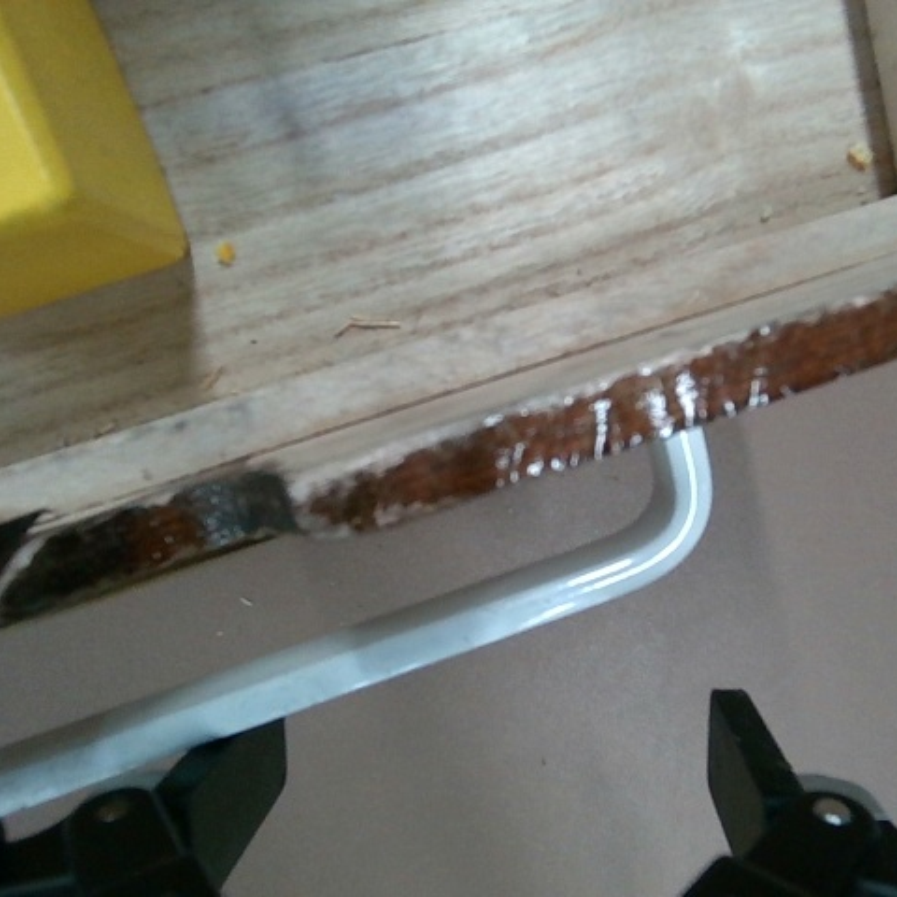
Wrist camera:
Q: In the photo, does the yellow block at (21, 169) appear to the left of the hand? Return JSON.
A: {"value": true}
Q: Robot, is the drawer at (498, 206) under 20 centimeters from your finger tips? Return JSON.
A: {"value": true}
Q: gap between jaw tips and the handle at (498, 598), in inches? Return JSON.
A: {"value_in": 1.9}
